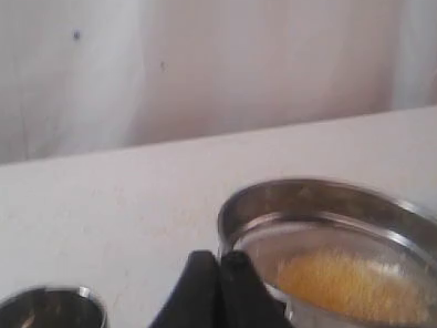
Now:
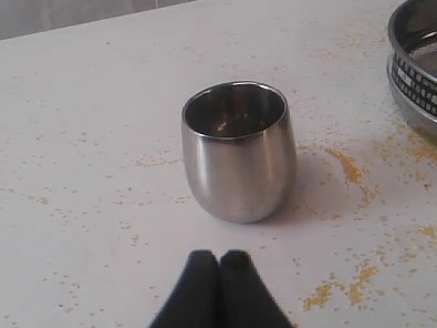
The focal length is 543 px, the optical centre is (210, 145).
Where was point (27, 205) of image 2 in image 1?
out of view
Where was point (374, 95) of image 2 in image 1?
hidden
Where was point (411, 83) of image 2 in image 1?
hidden
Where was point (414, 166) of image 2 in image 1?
out of view
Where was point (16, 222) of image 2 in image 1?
out of view
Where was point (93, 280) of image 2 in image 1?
out of view
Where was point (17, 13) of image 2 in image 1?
out of view
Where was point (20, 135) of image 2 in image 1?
out of view
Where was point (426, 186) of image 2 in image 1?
out of view
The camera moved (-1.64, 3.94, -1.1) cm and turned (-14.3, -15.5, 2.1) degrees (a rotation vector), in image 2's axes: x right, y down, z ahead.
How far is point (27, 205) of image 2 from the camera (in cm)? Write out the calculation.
Same point in image 1: out of view, so can't triangulate
Depth ~ 40.0 cm
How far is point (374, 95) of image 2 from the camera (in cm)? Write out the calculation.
Same point in image 1: hidden, so can't triangulate
Depth ~ 46.4 cm
